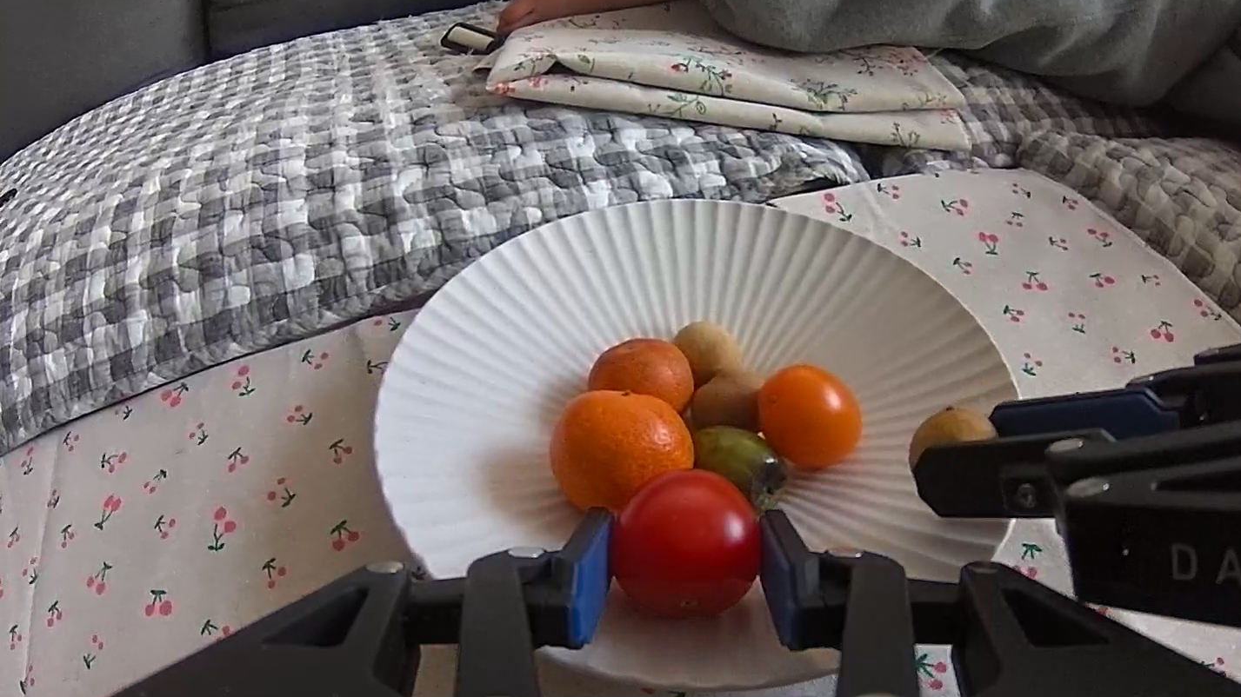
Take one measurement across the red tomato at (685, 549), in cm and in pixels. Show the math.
Real size ≈ 3.4 cm
Edges: (685, 470), (685, 618)
Size in pixels = 618 - 470 = 148 px
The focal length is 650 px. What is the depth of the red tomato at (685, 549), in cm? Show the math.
Distance from the camera = focal length · real size / size in pixels = 650 · 3.4 / 148 = 14.9 cm
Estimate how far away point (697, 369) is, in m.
0.239
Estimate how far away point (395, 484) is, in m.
0.173
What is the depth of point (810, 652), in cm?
14.2
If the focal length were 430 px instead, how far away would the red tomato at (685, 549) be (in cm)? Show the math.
Distance from the camera = focal length · real size / size in pixels = 430 · 3.4 / 148 = 9.9 cm
